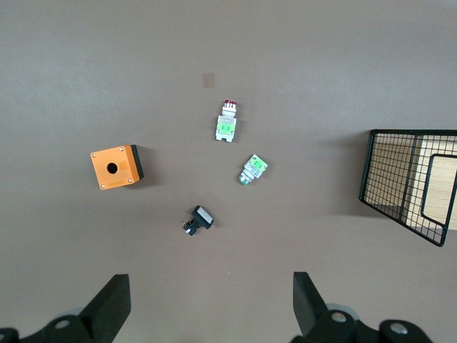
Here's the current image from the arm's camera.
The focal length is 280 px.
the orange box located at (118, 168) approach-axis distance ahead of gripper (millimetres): 389
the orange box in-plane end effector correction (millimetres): left by 214; up by 41
